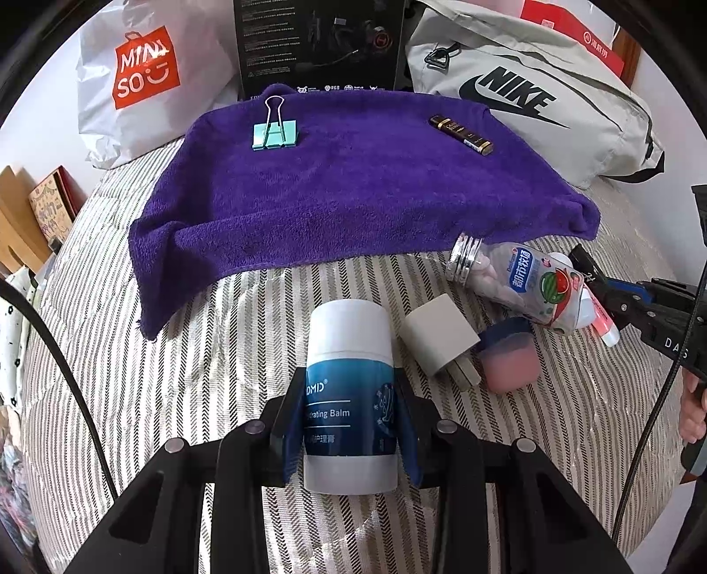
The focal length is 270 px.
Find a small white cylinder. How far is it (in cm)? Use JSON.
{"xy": [349, 405], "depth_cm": 8.8}
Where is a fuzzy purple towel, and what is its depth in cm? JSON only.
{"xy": [369, 180], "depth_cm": 19.4}
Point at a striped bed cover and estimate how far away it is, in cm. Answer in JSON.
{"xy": [229, 351], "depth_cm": 13.3}
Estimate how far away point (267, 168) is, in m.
0.199
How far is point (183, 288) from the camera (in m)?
0.136
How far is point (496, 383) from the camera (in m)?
0.117
